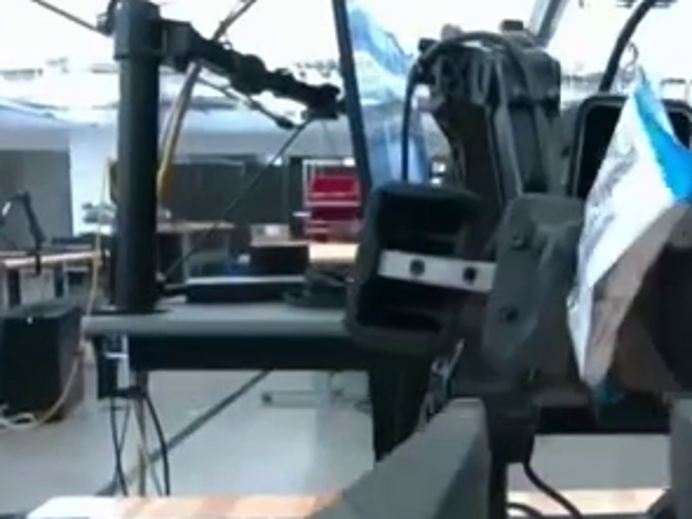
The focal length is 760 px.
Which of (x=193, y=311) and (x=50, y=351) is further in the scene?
(x=50, y=351)

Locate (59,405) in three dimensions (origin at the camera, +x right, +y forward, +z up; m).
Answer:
(-1.398, 4.161, -0.739)

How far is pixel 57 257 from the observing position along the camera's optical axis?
439.0cm

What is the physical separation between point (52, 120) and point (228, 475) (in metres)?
2.73

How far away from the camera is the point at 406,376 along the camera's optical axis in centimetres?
88.9

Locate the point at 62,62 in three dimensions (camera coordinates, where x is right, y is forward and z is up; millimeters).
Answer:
(-1591, 4895, 1132)

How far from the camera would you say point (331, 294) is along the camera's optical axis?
109.5cm

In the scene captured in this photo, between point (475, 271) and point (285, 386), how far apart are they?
174.03 inches

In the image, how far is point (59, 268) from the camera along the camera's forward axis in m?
4.51

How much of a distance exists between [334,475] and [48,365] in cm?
173.6

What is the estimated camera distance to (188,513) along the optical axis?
0.72 meters

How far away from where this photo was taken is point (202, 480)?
3.21m

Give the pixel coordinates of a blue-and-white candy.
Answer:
(627, 247)

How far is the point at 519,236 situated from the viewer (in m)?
0.25

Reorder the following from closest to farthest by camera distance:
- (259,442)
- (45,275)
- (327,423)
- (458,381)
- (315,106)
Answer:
1. (458,381)
2. (315,106)
3. (259,442)
4. (327,423)
5. (45,275)

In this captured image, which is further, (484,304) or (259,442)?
(259,442)

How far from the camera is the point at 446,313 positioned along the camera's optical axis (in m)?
0.28

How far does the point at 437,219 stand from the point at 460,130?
0.23 m
